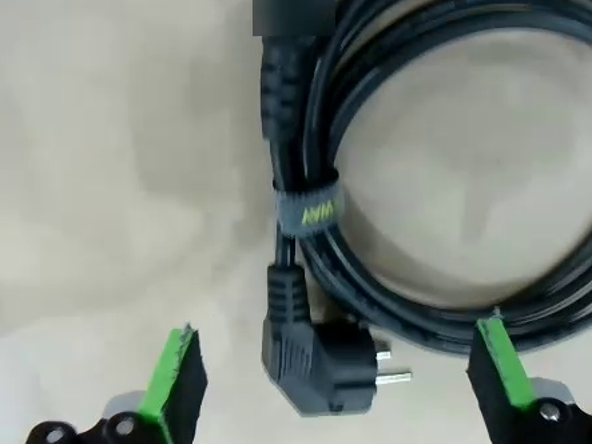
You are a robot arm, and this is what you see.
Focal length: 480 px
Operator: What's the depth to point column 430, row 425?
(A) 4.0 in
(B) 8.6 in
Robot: B
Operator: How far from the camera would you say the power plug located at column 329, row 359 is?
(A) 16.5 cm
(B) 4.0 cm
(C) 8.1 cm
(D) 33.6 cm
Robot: A
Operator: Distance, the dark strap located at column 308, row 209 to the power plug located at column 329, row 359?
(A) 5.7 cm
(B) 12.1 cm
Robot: A
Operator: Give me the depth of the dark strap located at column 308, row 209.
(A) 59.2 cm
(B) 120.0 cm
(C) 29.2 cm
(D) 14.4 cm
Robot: D
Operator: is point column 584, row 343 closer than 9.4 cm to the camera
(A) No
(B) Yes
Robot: A
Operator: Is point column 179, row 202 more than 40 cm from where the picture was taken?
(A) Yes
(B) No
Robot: B
